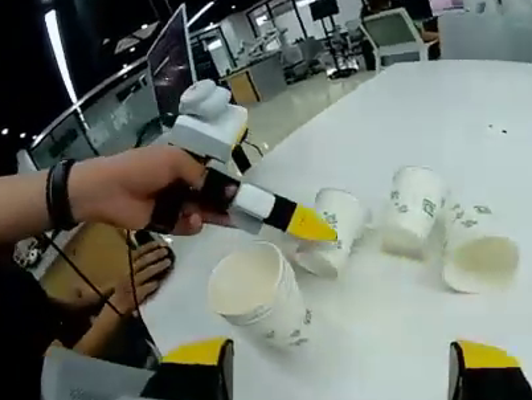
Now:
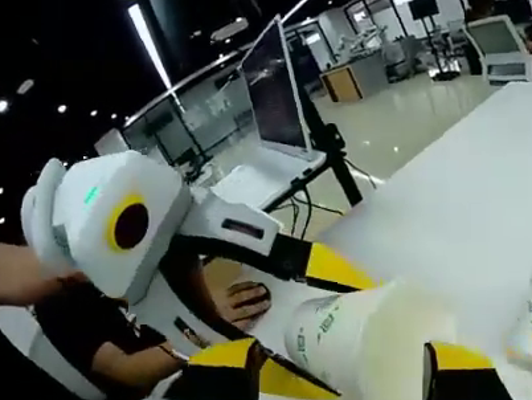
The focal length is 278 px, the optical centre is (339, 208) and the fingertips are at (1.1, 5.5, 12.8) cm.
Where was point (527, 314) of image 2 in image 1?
[390, 200]
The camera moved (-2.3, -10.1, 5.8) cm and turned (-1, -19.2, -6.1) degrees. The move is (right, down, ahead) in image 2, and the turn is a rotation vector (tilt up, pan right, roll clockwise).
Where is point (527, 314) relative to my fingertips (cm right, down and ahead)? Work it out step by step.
Same point in image 1: (390, 200)
Lens distortion: too large to triangulate
Depth ≈ 20.1 cm
Right of the camera ≈ 17.4 cm
Down from the camera ≈ 9.9 cm
From the fingertips = (right, down, depth) - fingertips = (17.4, 9.9, 20.1) - (1.1, 5.5, 12.8) = (16.3, 4.4, 7.3) cm
Between the fingers? no
